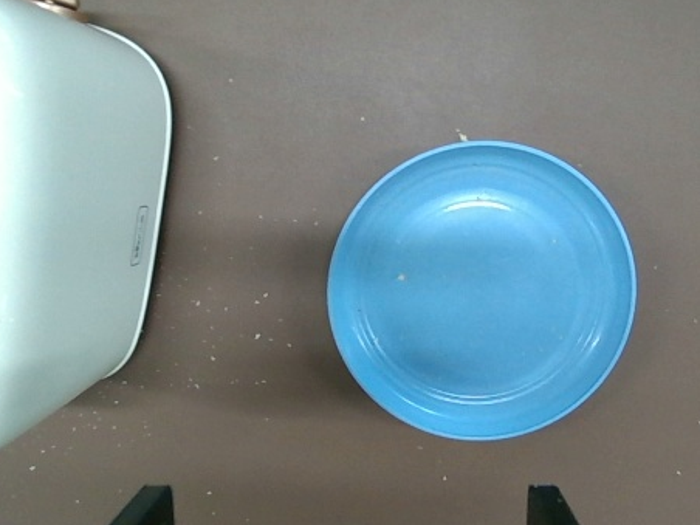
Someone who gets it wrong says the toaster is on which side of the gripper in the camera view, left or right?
Right.
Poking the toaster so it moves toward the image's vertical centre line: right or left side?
Left.
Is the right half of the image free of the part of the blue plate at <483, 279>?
No.
